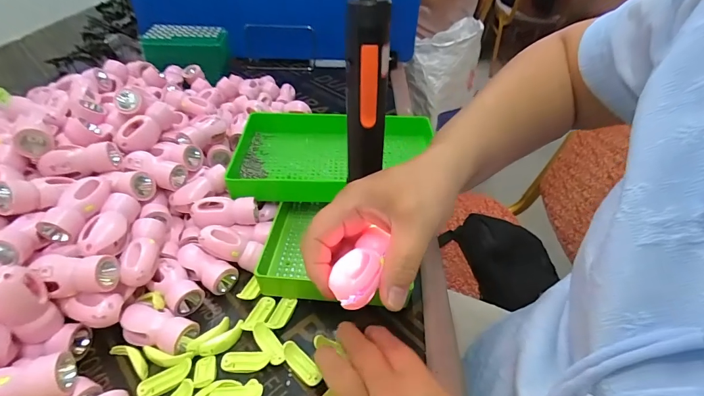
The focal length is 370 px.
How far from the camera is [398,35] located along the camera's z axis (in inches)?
49.90

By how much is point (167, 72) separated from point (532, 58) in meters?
0.537

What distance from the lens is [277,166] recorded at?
461 mm

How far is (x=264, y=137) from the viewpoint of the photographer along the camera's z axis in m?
0.509

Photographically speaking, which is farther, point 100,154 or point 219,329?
point 100,154

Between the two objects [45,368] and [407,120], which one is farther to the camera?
[407,120]

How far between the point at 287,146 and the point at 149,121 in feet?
0.535

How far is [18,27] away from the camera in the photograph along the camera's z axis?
1.373 metres

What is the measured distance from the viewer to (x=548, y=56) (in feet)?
1.140

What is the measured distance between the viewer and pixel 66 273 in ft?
0.983

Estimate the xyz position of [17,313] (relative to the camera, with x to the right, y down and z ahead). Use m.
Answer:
(-0.243, 0.084, 0.272)

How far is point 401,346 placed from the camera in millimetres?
283

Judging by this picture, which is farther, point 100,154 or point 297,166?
point 297,166

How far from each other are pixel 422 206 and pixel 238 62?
0.743 metres

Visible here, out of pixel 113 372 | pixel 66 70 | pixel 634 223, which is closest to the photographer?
pixel 634 223

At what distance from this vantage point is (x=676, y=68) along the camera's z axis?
0.185m

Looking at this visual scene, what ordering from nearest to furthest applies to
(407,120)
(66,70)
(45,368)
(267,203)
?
1. (45,368)
2. (267,203)
3. (407,120)
4. (66,70)

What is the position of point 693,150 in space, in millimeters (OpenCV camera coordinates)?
(164, -23, 171)

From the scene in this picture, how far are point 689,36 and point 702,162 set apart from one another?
2.72 inches

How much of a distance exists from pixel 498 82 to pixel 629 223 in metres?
0.211

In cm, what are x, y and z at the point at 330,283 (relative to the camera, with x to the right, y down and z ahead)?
(-1.4, 5.7, 24.5)

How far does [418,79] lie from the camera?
3.320 ft
